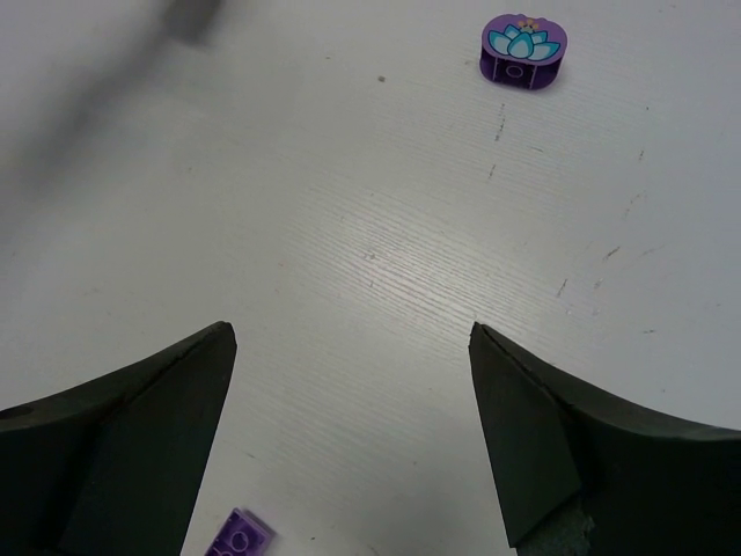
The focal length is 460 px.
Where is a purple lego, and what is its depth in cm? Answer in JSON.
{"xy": [523, 49], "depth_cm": 33.8}
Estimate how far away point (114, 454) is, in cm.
8.1
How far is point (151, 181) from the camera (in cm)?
41.1
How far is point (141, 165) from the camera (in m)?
0.417
